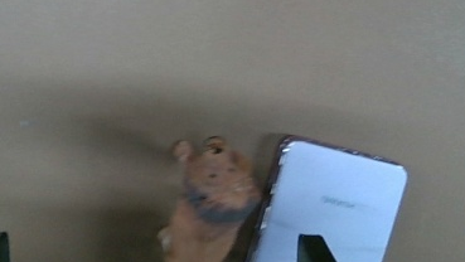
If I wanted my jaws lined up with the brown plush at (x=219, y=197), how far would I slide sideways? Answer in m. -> Probably 0.025 m right.
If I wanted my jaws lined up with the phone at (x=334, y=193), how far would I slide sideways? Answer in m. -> Probably 0.095 m right.
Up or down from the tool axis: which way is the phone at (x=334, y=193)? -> Move down.
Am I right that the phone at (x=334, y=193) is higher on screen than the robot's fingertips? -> Yes.
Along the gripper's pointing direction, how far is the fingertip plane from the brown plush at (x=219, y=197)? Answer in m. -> 0.044 m from the fingertips.
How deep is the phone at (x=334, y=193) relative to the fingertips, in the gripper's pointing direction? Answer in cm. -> Around 11.1 cm forward.
